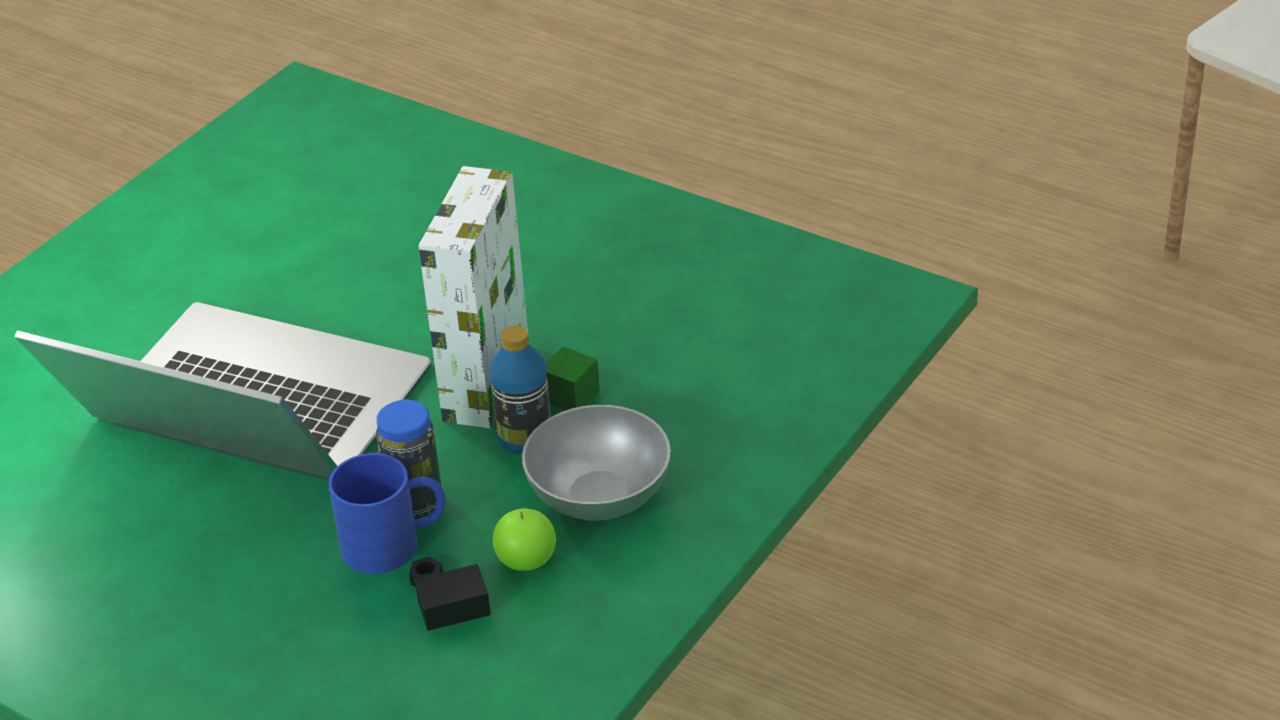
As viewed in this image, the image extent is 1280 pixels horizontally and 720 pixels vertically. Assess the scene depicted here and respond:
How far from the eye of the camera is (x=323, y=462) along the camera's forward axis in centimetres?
245.5

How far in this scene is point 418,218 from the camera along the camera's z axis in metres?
2.895

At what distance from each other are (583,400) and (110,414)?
54.7 centimetres

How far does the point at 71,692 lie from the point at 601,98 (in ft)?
8.200

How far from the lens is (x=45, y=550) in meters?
2.443

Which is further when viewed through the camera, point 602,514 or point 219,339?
point 219,339

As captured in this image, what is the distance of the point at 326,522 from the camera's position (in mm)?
2457

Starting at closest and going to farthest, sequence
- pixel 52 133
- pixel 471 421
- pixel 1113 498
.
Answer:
1. pixel 471 421
2. pixel 1113 498
3. pixel 52 133

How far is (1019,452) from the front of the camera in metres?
3.675

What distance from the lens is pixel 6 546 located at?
245.1cm

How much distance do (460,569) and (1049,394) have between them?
170.0cm

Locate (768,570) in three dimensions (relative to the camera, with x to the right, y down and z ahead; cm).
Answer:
(20.2, 33.0, 349.0)

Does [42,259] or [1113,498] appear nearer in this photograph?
[42,259]

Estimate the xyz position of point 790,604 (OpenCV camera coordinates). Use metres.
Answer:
(0.232, 0.377, 3.431)

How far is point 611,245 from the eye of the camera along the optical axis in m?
2.830

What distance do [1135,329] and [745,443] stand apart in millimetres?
1580

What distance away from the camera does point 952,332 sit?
2702 millimetres
